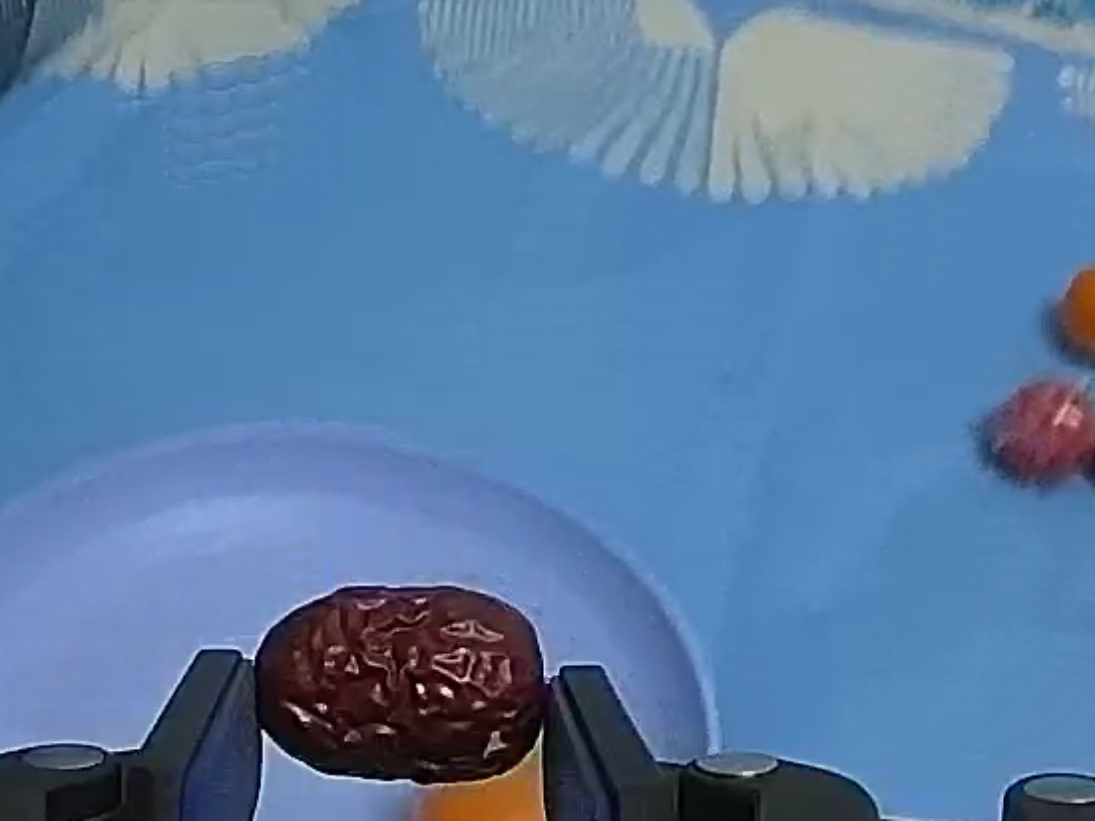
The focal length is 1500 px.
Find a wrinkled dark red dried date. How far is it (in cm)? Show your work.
Position in the image: (377, 678)
Edge pixels: (399, 588), (399, 778)
Span in pixels = 778 - 588 = 190 px
True span: about 1.8 cm
Depth = focal length * true span / span in pixels = 1500 * 1.8 / 190 = 14.2 cm
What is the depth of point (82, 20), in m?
0.68
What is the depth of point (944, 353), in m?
0.48
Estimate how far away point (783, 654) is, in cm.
37.9
